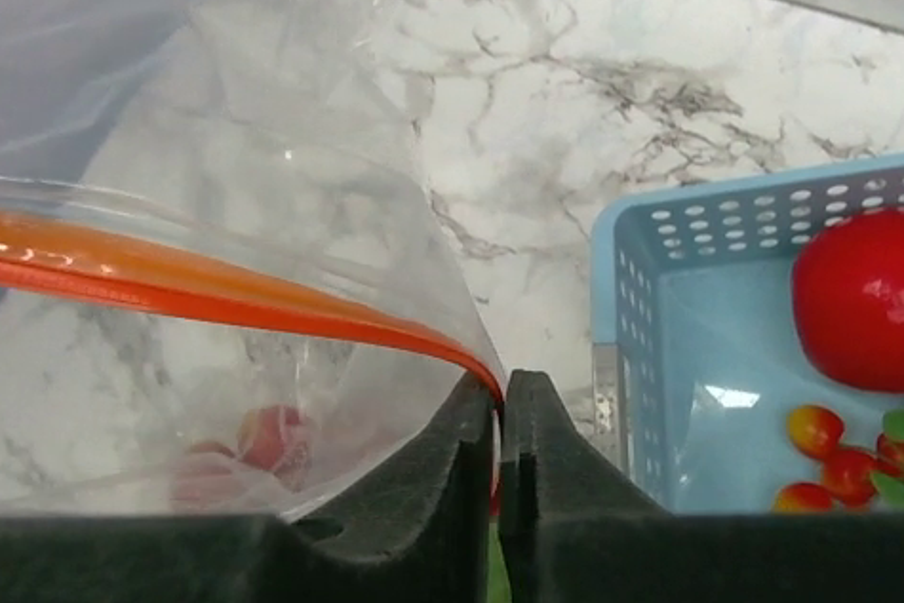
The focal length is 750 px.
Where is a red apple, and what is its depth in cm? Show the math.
Location: (887, 295)
Edges: (891, 208), (891, 390)
Size in pixels = 390 - 208 = 182 px
Actual size ~ 7.5 cm
Distance = focal length * actual size / size in pixels = 750 * 7.5 / 182 = 30.9 cm
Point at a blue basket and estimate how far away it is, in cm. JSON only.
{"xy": [701, 371], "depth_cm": 37.6}
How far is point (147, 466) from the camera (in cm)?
47.1
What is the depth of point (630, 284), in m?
0.343
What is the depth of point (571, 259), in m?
0.419
